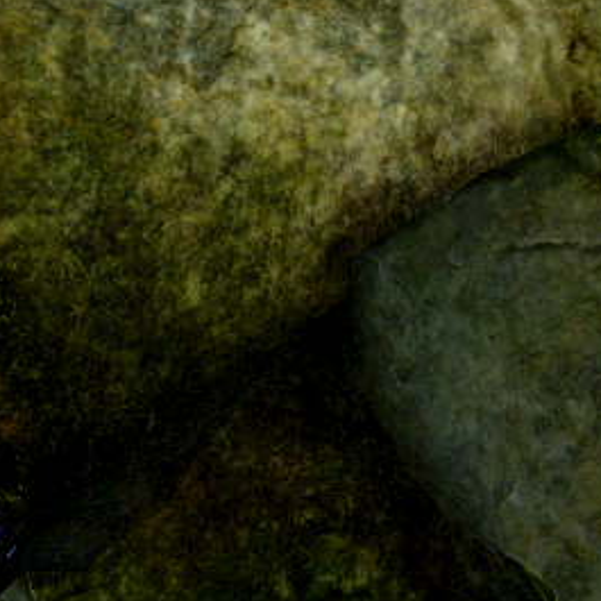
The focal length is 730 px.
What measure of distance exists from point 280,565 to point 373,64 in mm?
3197

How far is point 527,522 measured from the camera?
4.05 meters

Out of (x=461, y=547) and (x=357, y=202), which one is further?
(x=357, y=202)

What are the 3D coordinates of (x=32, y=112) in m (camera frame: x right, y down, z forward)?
(-1.81, -1.28, 4.61)

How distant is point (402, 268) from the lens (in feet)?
15.5

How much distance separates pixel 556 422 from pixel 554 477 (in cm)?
26

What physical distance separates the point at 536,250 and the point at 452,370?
0.85 meters

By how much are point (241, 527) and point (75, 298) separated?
5.62 feet

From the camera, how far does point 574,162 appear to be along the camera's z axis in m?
3.89

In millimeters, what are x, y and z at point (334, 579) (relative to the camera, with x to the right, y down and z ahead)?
(154, 1438, 4344)

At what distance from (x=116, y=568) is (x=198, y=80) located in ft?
10.0

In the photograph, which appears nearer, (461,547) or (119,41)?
(461,547)

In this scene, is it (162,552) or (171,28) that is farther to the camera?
(171,28)

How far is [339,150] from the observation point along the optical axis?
4988 mm

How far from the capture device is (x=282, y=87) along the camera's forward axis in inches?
195

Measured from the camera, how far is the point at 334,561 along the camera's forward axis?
4392 mm

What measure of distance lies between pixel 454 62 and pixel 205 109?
1.78m

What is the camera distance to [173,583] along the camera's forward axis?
416 cm

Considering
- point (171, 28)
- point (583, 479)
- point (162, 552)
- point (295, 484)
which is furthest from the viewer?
point (171, 28)

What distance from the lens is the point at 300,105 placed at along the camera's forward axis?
495 centimetres

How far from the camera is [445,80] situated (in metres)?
4.96

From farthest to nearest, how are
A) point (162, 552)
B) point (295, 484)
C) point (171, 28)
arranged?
point (171, 28) → point (295, 484) → point (162, 552)

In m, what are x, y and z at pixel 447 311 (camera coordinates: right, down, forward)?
(0.83, 0.02, 4.39)
